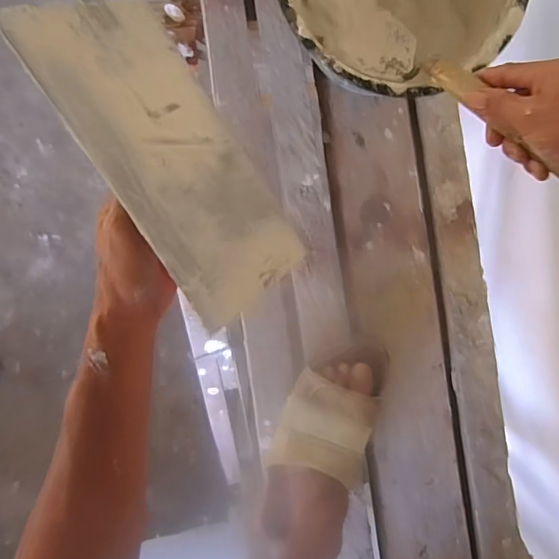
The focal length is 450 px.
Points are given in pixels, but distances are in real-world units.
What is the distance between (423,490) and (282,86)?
56.9cm

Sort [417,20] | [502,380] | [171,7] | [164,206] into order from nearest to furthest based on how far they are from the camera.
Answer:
[164,206], [417,20], [171,7], [502,380]

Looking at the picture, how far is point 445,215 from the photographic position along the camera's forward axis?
58.6 centimetres

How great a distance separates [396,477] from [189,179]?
51.0 cm

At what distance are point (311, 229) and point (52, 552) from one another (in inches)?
14.96

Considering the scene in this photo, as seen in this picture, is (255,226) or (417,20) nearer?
(255,226)

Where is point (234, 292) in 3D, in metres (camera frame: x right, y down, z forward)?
(-0.032, 0.007, 0.345)

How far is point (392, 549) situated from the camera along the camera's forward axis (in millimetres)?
653

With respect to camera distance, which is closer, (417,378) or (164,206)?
(164,206)

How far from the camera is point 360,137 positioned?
0.58 m

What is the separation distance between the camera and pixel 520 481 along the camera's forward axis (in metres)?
1.10

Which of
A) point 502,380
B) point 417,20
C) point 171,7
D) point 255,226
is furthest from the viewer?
point 502,380

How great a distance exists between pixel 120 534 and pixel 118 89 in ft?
1.02

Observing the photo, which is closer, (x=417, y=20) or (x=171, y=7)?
(x=417, y=20)

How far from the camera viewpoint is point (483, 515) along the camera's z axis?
0.64 m

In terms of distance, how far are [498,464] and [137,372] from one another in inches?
20.30

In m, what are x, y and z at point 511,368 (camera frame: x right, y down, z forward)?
(0.523, 0.197, 1.004)

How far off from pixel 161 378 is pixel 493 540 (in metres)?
1.44

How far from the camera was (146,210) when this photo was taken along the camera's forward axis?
0.32 m

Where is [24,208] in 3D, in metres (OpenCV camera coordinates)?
(-0.920, -0.275, 1.761)

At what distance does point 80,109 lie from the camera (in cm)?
30.2

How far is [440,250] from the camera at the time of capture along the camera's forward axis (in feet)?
1.97

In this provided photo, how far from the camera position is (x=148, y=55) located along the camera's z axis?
333 mm
